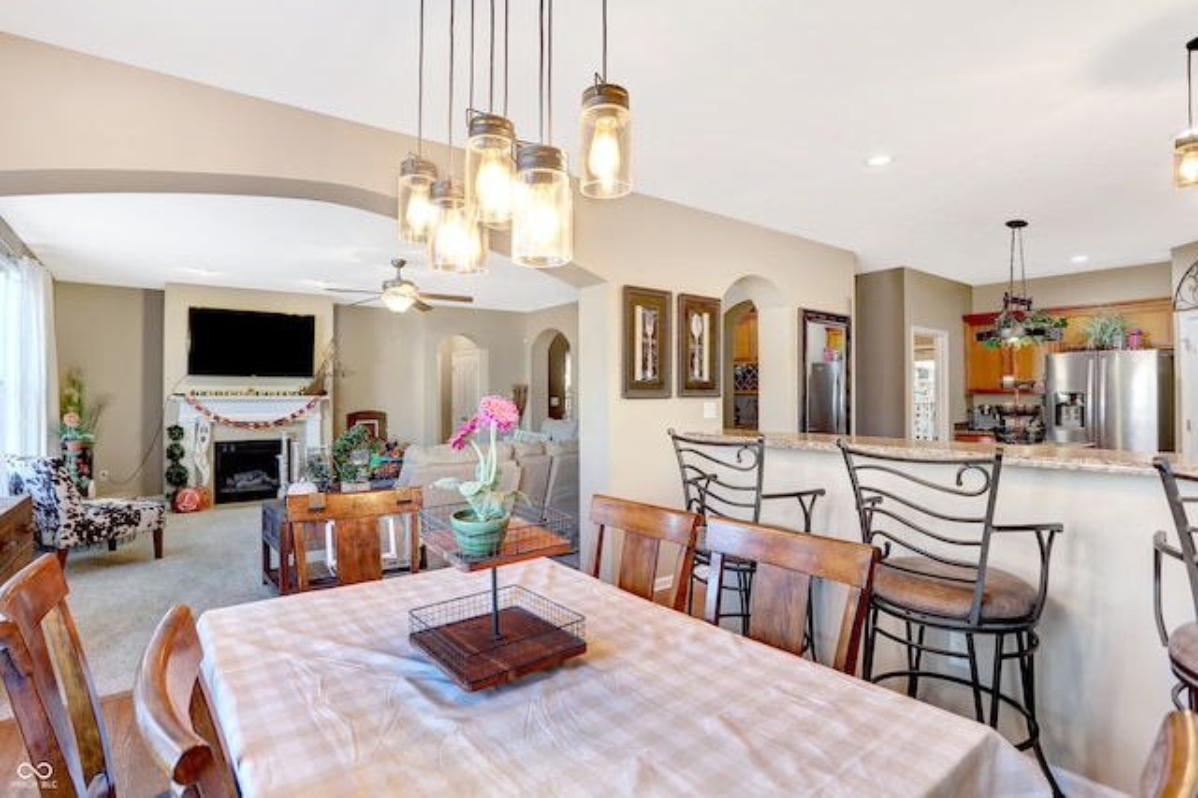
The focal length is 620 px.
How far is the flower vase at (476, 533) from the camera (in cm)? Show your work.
Edge pixels: (449, 522), (509, 522)
True size ≈ 12.4 cm
Size in the image = 509 − 449 = 60 px
Distance from the camera = focal length × true size ÷ size in the image = 620 × 12.4 ÷ 60 = 128.1 cm
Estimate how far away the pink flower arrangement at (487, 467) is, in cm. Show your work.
Edge pixels: (484, 396), (484, 522)
True size ≈ 27.9 cm
Size in the image = 522 − 396 = 126 px
Distance from the camera = focal length × true size ÷ size in the image = 620 × 27.9 ÷ 126 = 137.3 cm
